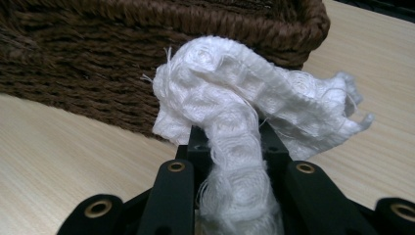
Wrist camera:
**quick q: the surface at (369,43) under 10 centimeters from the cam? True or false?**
false

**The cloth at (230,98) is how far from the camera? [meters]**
0.083

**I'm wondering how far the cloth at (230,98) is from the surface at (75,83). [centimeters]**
13.2

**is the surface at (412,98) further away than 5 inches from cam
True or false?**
true

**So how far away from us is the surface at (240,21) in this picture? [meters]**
0.083

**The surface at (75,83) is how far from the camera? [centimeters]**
15.8

